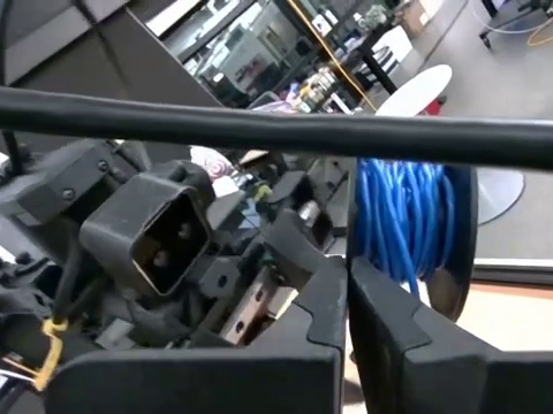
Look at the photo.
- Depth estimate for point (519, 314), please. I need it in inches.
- I'd say 16 in.
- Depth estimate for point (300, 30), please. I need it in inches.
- I'd say 166 in.
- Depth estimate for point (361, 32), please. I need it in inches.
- I'd say 111 in.
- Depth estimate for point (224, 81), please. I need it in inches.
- I'd say 155 in.
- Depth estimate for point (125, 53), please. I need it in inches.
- I'd say 126 in.
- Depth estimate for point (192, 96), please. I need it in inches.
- I'd say 134 in.
